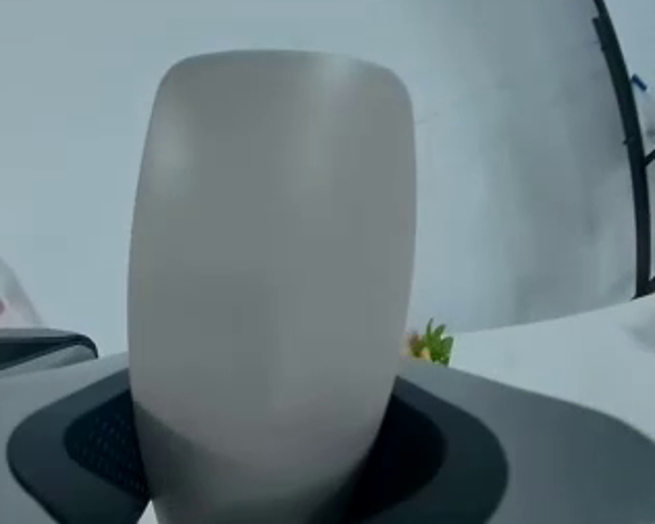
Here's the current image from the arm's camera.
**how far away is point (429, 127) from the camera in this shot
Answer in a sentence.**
Point (429, 127) sits about 72.6 cm away.

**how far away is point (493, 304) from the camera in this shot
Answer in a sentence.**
Point (493, 304) sits about 93.9 cm away.

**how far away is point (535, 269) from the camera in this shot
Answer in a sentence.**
Point (535, 269) sits about 92.5 cm away.

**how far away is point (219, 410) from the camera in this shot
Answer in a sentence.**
Point (219, 410) sits about 6.6 cm away.

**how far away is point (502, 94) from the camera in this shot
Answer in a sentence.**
Point (502, 94) sits about 72.5 cm away.

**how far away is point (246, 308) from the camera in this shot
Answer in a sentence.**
Point (246, 308) sits about 6.0 cm away.

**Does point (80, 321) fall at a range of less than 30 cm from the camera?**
no

